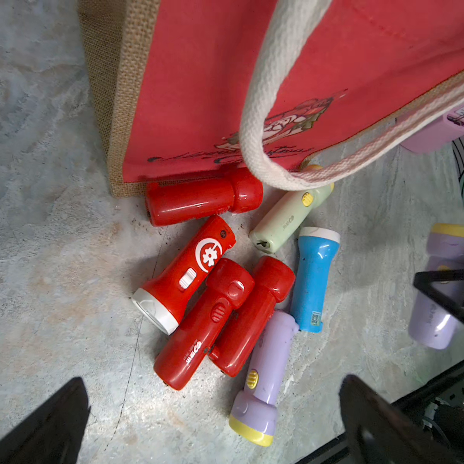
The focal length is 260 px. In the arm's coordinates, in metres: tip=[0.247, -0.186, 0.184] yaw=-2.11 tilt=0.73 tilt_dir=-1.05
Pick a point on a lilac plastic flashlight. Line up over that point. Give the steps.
Lilac plastic flashlight: at (252, 421)
Where the gripper would land: (141, 318)
Offset right in the picture ≈ 0.101 m
Offset up in the picture ≈ -0.090 m
Picture right, in the arm's axes = (cos(yaw), sin(yaw)) = (cos(-2.11), sin(-2.11)) = (-0.513, -0.858)
Picture up, in the arm's axes = (-sin(yaw), cos(yaw)) = (0.858, -0.513)
Move = offset right * picture right + offset up * picture up = 0.101 * (-0.513, -0.858) + (-0.090) * (0.858, -0.513) = (-0.129, -0.040) m
Goal = tip + move = (0.247, -0.186) + (-0.129, -0.040) = (0.118, -0.226) m
Distance to move = sqrt((-0.129)^2 + (-0.040)^2) = 0.135 m
Lined up to begin with (within 0.02 m)? 0.135 >= 0.02, so no
